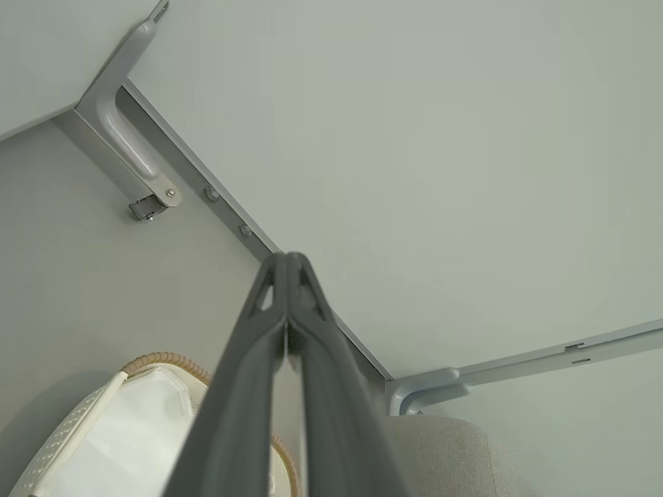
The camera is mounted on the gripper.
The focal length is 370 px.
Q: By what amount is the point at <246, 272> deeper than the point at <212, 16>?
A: 25.9 cm.
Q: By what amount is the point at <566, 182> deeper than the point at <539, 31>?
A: 12.2 cm.
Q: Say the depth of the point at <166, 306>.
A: 56.4 cm.
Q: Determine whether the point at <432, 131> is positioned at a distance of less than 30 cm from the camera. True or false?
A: False.
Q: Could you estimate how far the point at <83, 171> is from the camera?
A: 52.3 cm.
